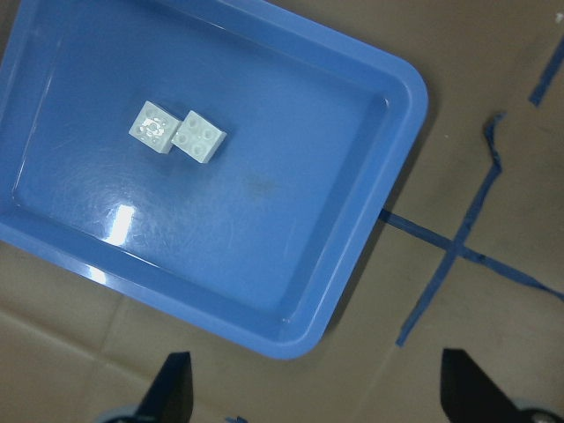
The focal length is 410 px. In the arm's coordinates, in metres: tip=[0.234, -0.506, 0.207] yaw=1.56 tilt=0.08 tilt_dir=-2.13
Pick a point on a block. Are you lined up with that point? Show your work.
Block: pixel (155, 127)
Going straight down, the gripper lands at: (313, 259)
Offset right in the image ~ -0.130 m
Offset up in the image ~ 0.119 m
Image right, in the arm's axes = (cos(yaw), sin(yaw)) = (cos(1.56), sin(1.56)) = (0.011, 1.000)
Image up, in the arm's axes = (-sin(yaw), cos(yaw)) = (-1.000, 0.011)
Move = offset right * image right + offset up * image up = -0.130 * (0.011, 1.000) + 0.119 * (-1.000, 0.011) = (-0.120, -0.129) m
Target = tip + move = (0.234, -0.506) + (-0.120, -0.129) = (0.114, -0.635) m
Distance to move = sqrt((-0.120)**2 + (-0.129)**2) = 0.176 m
Lined up (within 0.02 m)? 0.176 >= 0.02, so no
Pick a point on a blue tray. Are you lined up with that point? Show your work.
Blue tray: pixel (241, 244)
Going straight down, the gripper lands at: (313, 259)
Offset right in the image ~ -0.064 m
Offset up in the image ~ 0.014 m
Image right, in the arm's axes = (cos(yaw), sin(yaw)) = (cos(1.56), sin(1.56)) = (0.011, 1.000)
Image up, in the arm's axes = (-sin(yaw), cos(yaw)) = (-1.000, 0.011)
Move = offset right * image right + offset up * image up = -0.064 * (0.011, 1.000) + 0.014 * (-1.000, 0.011) = (-0.015, -0.064) m
Target = tip + move = (0.234, -0.506) + (-0.015, -0.064) = (0.219, -0.570) m
Distance to move = sqrt((-0.015)**2 + (-0.064)**2) = 0.066 m
Lined up (within 0.02 m)? 0.066 >= 0.02, so no
